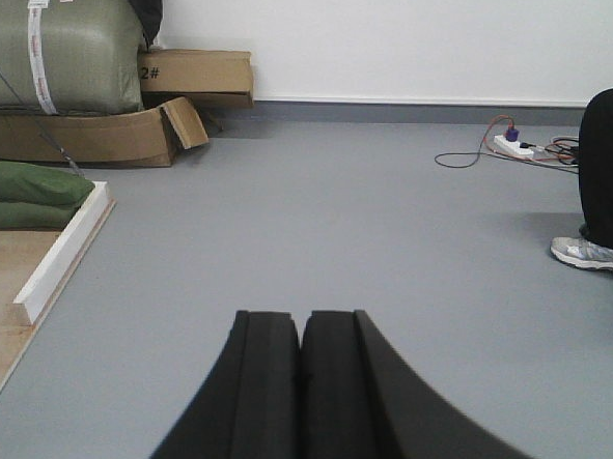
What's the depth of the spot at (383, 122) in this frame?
2693 mm
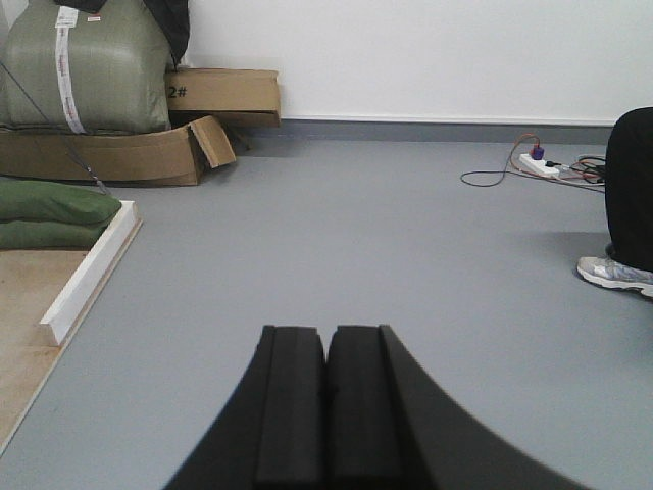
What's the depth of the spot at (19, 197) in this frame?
1677 mm
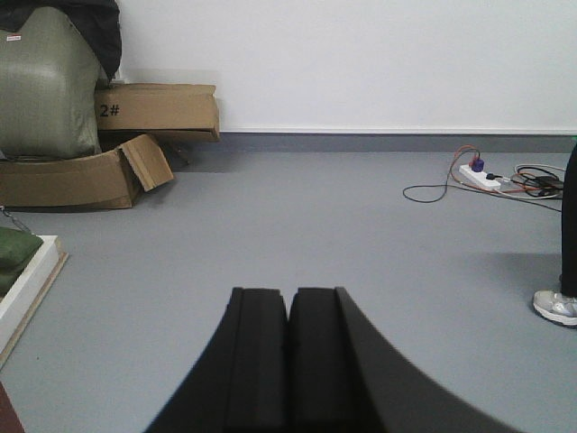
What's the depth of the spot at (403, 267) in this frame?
1582 mm
